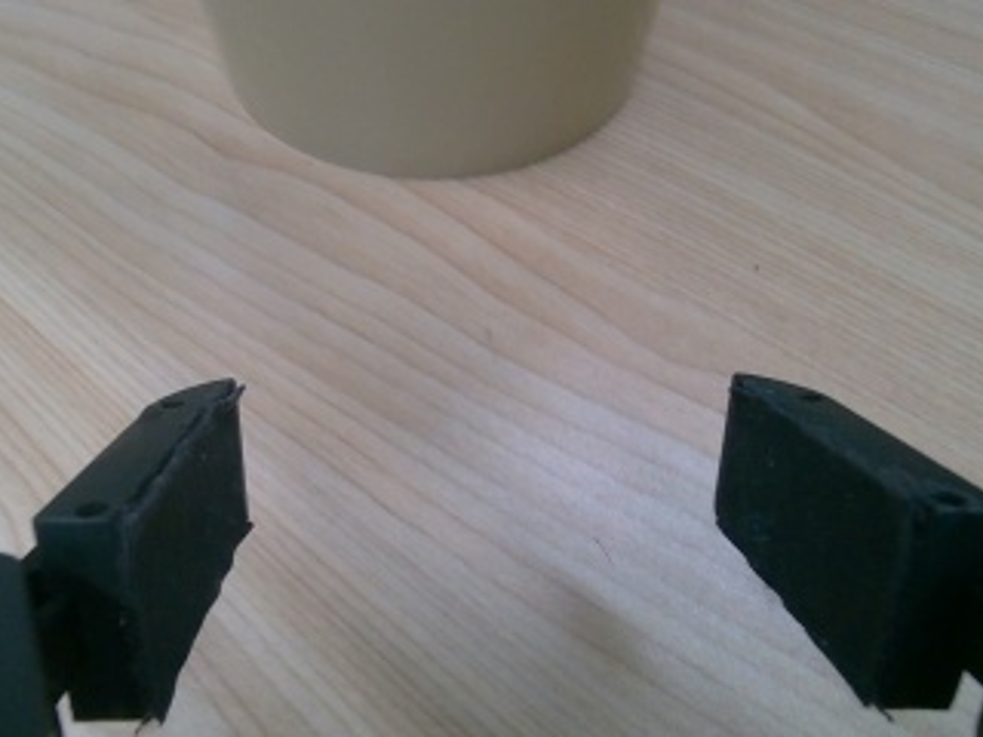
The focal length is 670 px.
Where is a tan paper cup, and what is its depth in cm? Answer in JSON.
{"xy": [416, 87], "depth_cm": 15.9}
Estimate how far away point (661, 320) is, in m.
0.159
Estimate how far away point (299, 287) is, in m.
0.164
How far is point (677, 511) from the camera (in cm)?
13.5
